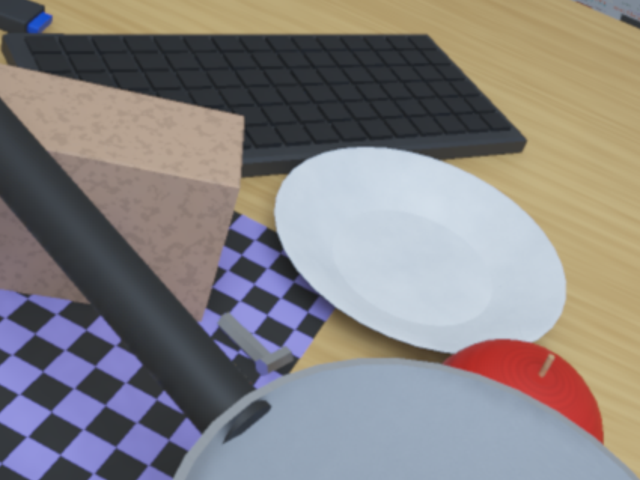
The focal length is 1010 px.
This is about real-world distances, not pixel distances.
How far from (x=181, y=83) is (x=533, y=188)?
228 millimetres

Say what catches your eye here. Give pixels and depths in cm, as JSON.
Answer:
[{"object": "keyboard", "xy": [292, 89], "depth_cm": 61.1}]

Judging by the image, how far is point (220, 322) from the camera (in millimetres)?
463

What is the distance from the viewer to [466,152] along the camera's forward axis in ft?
2.070

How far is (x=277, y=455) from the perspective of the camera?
350 mm

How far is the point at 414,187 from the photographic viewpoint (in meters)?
0.576

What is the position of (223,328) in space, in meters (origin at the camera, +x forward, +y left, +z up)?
(0.462, 0.043, -0.040)

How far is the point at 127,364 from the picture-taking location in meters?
0.437

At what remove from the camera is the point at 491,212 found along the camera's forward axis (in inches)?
22.46

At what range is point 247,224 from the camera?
1.735 feet

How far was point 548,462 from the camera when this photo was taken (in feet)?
1.153

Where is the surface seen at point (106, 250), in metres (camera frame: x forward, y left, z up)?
(0.329, 0.068, -0.003)
